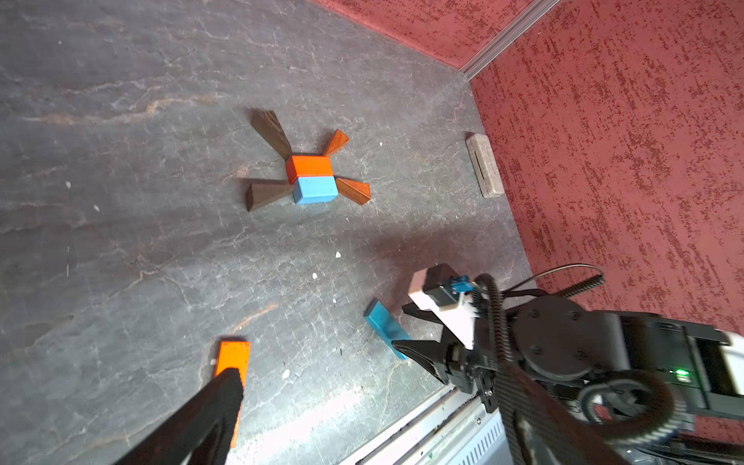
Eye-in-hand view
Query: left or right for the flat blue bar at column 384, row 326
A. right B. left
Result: A
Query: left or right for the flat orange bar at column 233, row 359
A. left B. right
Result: A
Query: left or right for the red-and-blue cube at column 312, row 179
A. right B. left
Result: B
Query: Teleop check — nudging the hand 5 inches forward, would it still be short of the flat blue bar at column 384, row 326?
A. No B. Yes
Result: B
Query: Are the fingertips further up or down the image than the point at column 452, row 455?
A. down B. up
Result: B
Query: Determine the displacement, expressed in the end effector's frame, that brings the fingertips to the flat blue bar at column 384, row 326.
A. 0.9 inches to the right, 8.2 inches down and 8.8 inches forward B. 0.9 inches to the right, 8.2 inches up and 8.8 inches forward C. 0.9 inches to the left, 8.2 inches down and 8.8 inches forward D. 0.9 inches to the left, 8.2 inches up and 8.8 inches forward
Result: A
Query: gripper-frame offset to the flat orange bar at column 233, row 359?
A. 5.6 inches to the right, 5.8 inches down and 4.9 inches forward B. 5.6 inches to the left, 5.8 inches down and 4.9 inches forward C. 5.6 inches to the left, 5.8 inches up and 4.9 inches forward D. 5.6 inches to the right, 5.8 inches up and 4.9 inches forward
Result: B
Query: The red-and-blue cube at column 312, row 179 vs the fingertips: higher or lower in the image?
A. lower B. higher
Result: B
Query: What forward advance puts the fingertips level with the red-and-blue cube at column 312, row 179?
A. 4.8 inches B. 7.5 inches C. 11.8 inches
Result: C
